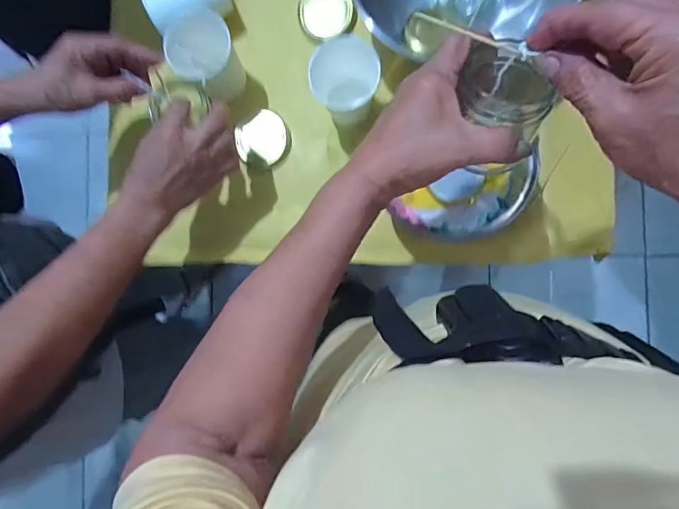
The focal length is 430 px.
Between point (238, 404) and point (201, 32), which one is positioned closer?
point (238, 404)

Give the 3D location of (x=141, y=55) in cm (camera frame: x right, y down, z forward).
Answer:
(-20.0, -20.1, 42.9)

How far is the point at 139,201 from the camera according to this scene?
1.318 feet

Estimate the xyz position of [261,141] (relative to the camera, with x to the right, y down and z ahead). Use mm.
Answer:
(-96, -138, 523)

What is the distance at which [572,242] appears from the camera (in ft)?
1.578

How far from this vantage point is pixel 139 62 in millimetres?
427

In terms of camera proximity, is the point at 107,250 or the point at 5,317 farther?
the point at 107,250

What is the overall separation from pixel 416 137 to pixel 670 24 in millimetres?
140

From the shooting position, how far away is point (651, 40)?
199mm

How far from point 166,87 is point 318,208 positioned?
0.273 metres

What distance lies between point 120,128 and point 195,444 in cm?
45.5

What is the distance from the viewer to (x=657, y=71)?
20.1 cm

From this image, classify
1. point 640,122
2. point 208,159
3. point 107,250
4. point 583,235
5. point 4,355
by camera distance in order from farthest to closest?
point 583,235 > point 208,159 > point 107,250 > point 4,355 > point 640,122

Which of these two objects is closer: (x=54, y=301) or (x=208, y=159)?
(x=54, y=301)

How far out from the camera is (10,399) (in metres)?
0.318

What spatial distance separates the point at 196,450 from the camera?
247 millimetres

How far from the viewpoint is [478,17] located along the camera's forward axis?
1.654 feet

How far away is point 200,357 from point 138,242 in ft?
0.550

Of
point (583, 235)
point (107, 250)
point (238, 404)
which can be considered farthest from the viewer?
point (583, 235)

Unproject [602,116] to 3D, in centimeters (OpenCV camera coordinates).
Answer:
(13.8, -7.3, 22.6)

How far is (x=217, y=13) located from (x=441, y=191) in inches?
12.15

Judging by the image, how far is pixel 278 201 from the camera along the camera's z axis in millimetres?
531

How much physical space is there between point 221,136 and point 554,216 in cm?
37.2
